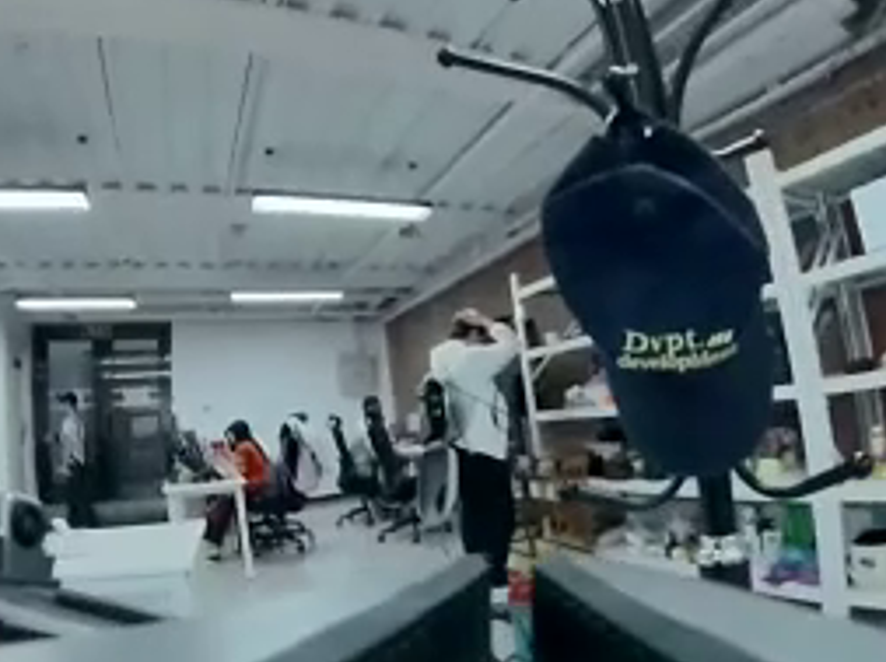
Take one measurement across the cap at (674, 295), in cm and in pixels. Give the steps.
Real size ~ 13.5 cm
Edges: (591, 334), (766, 252)
Apparent size = sqrt((766 - 591)**2 + (334 - 252)**2) = 193 px
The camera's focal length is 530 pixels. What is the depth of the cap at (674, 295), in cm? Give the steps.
Distance from the camera = focal length * real size / apparent size = 530 * 13.5 / 193 = 37.1 cm
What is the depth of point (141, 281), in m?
4.660
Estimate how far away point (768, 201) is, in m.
2.044
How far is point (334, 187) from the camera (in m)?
3.917
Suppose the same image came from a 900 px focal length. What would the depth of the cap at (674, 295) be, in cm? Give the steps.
Distance from the camera = focal length * real size / apparent size = 900 * 13.5 / 193 = 63.0 cm
